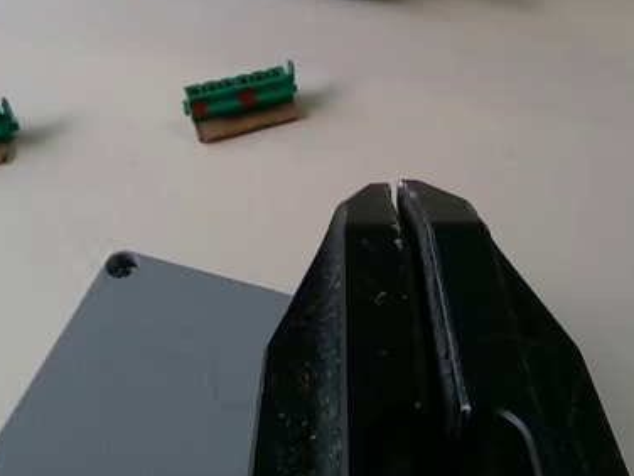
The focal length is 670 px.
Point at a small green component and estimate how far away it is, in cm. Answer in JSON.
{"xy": [245, 93], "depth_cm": 28.3}
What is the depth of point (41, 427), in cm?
14.3
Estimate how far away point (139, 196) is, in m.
0.26
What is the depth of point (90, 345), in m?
0.16
